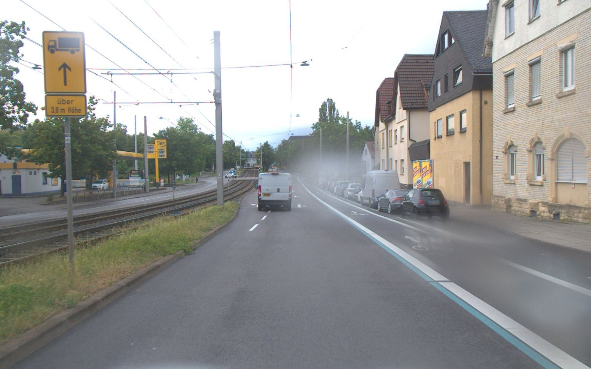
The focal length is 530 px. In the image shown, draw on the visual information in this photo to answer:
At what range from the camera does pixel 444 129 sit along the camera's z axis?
37.5 metres

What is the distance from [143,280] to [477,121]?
2680 centimetres

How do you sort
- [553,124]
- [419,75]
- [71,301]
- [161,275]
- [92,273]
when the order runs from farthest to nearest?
1. [419,75]
2. [553,124]
3. [161,275]
4. [92,273]
5. [71,301]

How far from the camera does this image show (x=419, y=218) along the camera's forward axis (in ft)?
81.2

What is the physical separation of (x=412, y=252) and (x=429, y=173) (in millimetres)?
31336

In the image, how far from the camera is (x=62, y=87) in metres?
8.02

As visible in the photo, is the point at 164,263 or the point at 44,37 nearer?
the point at 44,37

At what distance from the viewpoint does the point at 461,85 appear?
3295cm

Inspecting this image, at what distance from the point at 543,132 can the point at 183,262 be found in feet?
57.6

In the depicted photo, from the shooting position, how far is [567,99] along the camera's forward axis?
20.1 meters

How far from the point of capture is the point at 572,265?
10.8m

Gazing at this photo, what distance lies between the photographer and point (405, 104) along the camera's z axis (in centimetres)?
5012

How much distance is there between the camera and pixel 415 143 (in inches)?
1919

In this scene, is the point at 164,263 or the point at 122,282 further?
the point at 164,263

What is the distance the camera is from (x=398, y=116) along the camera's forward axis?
54.6 metres

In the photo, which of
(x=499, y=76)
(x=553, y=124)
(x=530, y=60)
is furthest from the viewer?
(x=499, y=76)

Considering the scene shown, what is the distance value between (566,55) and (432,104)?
69.2ft

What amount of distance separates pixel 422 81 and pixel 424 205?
1164 inches

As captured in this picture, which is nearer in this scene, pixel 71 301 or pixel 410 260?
pixel 71 301

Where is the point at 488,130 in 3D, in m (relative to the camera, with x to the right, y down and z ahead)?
(11.37, -3.03, 31.10)

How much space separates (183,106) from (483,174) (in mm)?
17413

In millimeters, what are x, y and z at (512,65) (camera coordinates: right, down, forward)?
(10385, -5433, 25261)

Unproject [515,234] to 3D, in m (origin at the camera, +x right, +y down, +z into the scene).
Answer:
(7.33, 1.59, 17.61)
